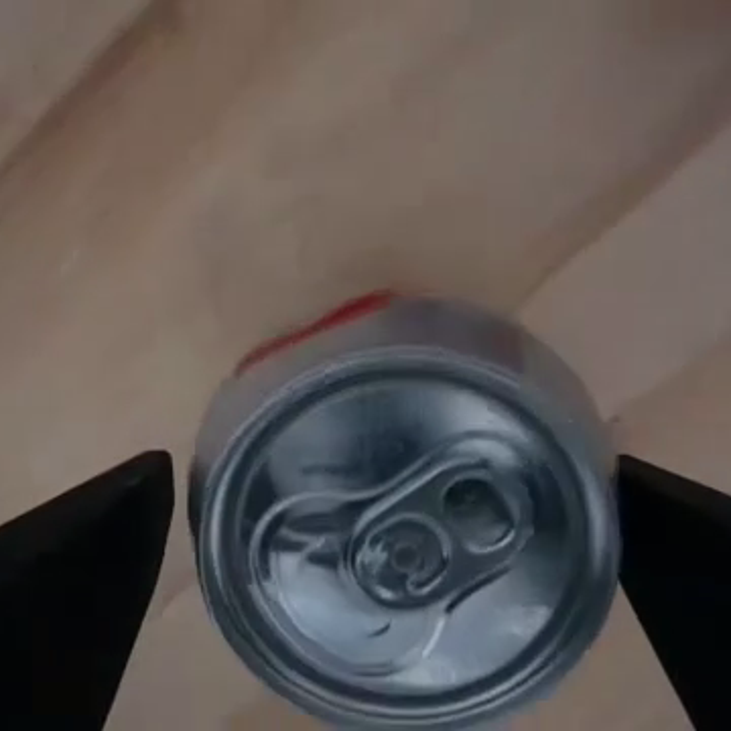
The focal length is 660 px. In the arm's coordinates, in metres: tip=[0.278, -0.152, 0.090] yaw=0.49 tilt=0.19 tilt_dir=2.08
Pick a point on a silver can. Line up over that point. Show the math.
Silver can: at (403, 520)
Going straight down, the gripper lands at: (390, 486)
Error right in the picture ≈ 0.000 m
Error up in the picture ≈ 0.002 m
Picture right, in the arm's axes = (cos(yaw), sin(yaw)) = (cos(0.49), sin(0.49)) = (0.882, 0.471)
Picture up, in the arm's axes = (-sin(yaw), cos(yaw)) = (-0.471, 0.882)
Move = error right * picture right + error up * picture up = 0.000 * (0.882, 0.471) + 0.002 * (-0.471, 0.882) = (-0.001, 0.002) m
Target = tip + move = (0.278, -0.152) + (-0.001, 0.002) = (0.277, -0.150) m
Distance to move = sqrt((-0.001)^2 + 0.002^2) = 0.002 m
Lined up to begin with (within 0.02 m)? 0.002 < 0.02, so yes
